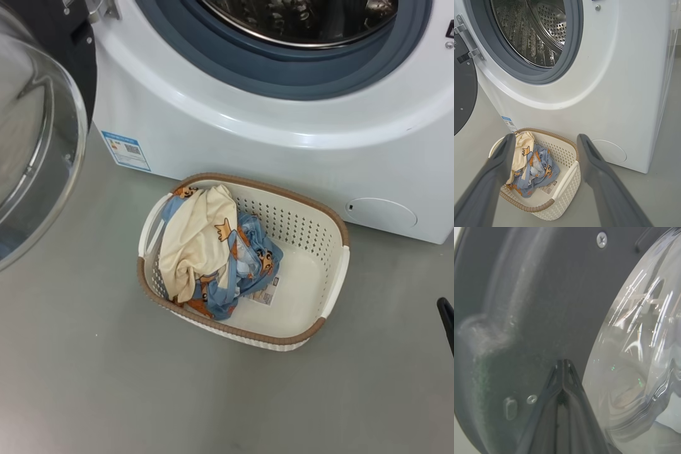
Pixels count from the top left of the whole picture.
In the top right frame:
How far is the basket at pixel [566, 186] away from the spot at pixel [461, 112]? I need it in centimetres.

Close to 38.0 centimetres.

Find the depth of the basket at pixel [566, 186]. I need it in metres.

I'd estimate 0.329 metres.

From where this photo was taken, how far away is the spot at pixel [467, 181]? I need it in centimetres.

It's 54.3 centimetres away.

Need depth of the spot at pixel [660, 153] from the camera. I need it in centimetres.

It's 48.8 centimetres away.

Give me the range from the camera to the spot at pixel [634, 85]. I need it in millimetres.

About 277 millimetres from the camera.

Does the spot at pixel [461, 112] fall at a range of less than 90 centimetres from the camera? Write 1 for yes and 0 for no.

1

